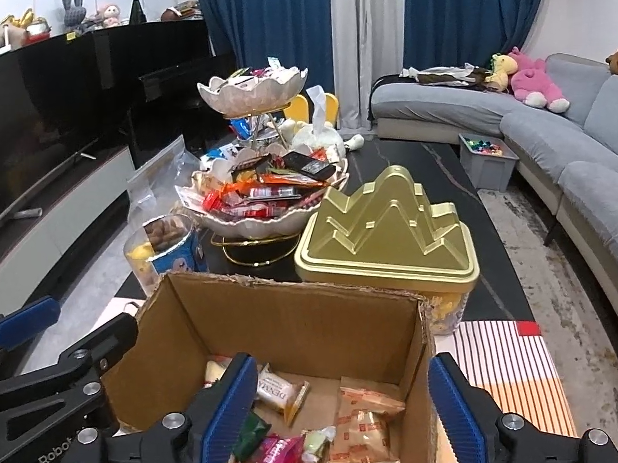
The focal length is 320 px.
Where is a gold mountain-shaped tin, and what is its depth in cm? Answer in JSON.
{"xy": [385, 236], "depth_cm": 32.7}
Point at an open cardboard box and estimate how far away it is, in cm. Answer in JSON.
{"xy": [287, 324], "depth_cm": 28.6}
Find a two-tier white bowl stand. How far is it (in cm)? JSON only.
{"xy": [256, 194], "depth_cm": 44.7}
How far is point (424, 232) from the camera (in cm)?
32.8
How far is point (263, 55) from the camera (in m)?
2.023
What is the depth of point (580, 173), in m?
0.847
